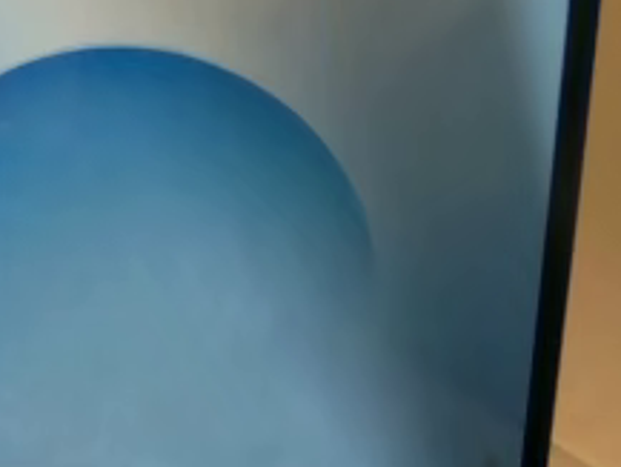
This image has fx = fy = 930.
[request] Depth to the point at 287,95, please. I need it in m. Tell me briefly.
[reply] Roughly 0.078 m.
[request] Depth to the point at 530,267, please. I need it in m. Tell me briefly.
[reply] Roughly 0.086 m.
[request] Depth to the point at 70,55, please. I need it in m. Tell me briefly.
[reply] Roughly 0.075 m.
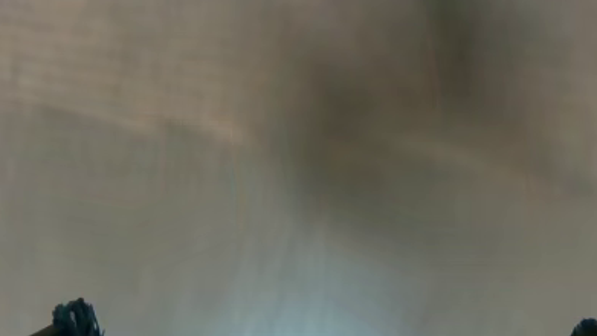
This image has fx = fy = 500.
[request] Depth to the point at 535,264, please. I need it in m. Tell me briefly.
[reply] Roughly 0.243 m.
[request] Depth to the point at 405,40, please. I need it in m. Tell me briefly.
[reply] Roughly 0.273 m.
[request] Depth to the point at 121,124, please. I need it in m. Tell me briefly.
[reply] Roughly 0.286 m.
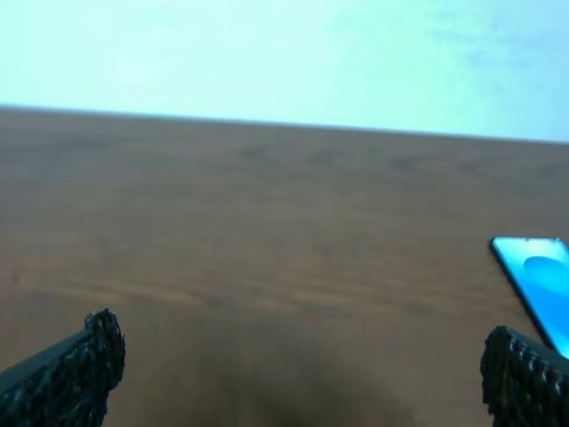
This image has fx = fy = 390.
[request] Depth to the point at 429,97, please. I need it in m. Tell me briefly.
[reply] Roughly 0.554 m.
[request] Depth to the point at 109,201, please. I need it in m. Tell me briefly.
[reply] Roughly 0.404 m.
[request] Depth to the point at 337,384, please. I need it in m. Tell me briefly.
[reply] Roughly 0.252 m.
